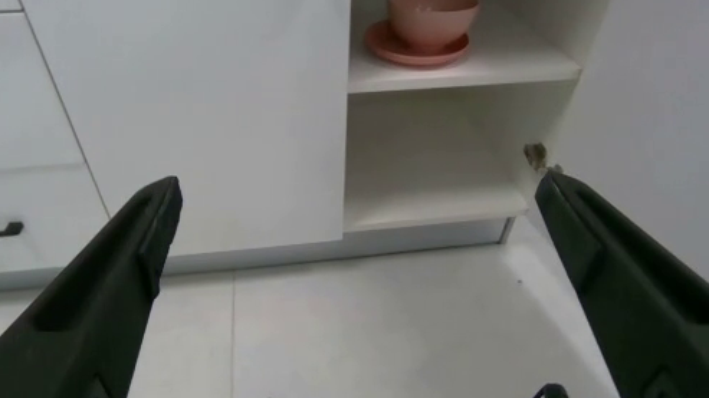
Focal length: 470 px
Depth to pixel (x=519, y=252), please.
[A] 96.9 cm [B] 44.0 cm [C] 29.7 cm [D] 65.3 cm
[A]
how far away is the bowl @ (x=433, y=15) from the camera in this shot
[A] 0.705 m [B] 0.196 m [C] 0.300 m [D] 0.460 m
[A]
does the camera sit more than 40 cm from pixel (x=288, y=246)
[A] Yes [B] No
[A]
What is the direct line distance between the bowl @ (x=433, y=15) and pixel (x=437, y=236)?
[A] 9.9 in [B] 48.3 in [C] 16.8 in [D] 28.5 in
[C]
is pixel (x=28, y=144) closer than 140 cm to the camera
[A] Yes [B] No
[A]
